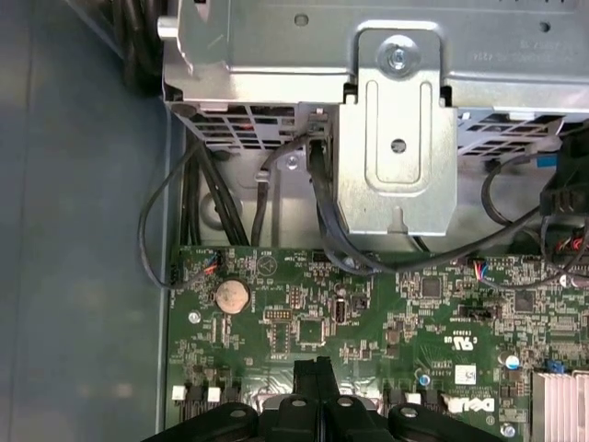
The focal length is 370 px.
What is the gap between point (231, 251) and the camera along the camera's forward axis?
22.8cm

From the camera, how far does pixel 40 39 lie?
11.1 cm

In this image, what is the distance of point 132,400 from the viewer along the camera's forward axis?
0.602 ft

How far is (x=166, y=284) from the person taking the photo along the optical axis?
203 millimetres

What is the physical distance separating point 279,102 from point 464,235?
6.26 inches

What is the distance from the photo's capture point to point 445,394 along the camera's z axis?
22.2 centimetres

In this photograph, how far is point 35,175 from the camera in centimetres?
10.9

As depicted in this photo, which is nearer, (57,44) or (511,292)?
(57,44)

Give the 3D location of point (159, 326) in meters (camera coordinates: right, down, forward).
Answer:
(-0.080, 0.061, 0.218)

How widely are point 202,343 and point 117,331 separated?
0.071 metres

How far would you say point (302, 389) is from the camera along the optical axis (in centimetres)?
12.3

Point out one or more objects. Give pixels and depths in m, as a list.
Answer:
- green circuit board (304, 314): 0.226 m

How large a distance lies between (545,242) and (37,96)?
0.873 feet

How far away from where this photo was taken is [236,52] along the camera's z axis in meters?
0.149

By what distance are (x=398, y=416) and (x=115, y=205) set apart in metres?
0.136

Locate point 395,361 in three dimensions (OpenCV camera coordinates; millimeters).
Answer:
(63, 84, 224)

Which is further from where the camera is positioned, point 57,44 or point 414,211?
point 414,211

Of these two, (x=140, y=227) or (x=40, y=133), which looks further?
(x=140, y=227)
